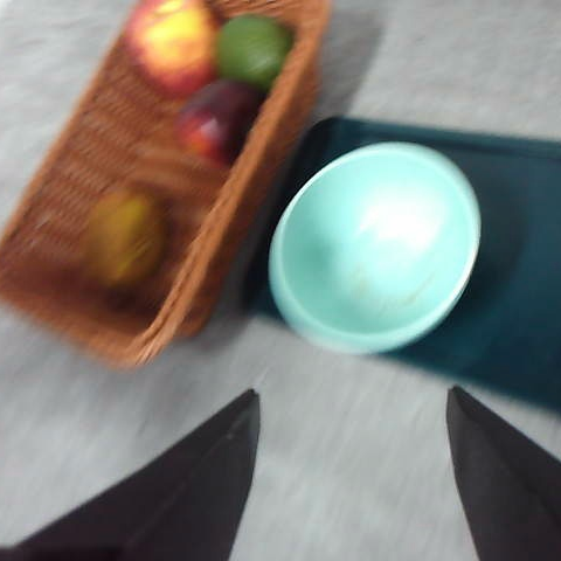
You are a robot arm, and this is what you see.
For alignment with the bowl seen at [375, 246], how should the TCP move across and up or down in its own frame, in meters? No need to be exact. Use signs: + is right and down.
(0.02, 0.04)
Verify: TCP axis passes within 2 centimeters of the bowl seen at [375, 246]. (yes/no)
No
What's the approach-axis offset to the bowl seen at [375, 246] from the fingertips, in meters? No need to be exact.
0.24
